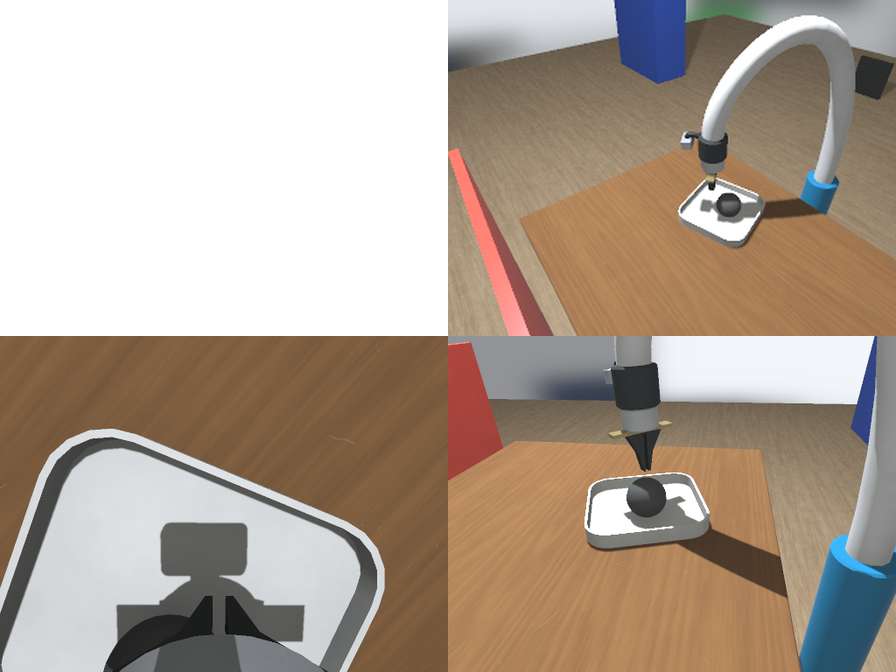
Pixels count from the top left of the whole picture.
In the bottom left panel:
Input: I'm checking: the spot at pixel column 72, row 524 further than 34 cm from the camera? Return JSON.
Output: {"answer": false}
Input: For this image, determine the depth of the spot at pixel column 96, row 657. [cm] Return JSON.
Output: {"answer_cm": 21}
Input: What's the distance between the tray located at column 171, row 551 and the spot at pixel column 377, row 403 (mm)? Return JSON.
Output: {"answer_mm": 150}
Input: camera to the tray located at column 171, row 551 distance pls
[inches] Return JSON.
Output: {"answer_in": 8}
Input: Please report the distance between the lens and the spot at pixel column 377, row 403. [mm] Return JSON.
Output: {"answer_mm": 194}
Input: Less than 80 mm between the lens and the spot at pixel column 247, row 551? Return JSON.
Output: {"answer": false}
